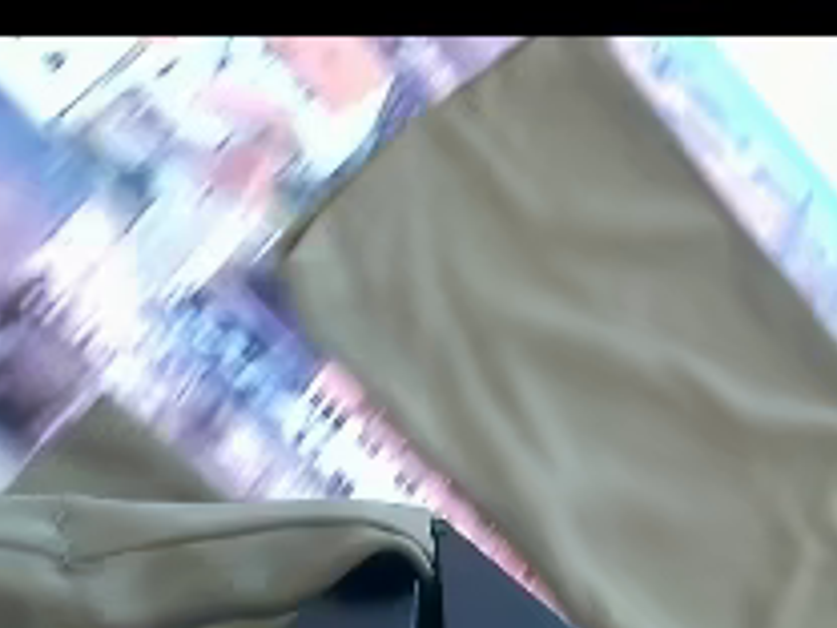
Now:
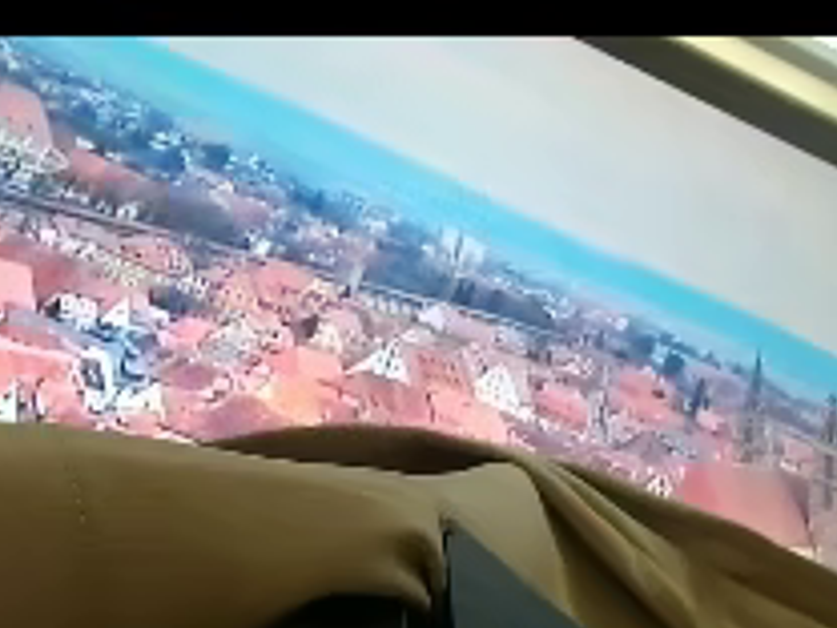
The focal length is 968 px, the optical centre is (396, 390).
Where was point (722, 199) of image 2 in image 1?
out of view
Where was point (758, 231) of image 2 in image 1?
out of view
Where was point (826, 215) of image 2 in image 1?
out of view
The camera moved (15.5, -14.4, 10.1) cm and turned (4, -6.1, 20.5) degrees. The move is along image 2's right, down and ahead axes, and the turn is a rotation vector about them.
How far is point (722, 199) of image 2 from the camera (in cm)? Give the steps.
Same point in image 1: out of view, so can't triangulate
Depth by eye ≈ 56.5 cm
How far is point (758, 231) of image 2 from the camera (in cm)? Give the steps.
Same point in image 1: out of view, so can't triangulate
Depth by eye ≈ 56.2 cm
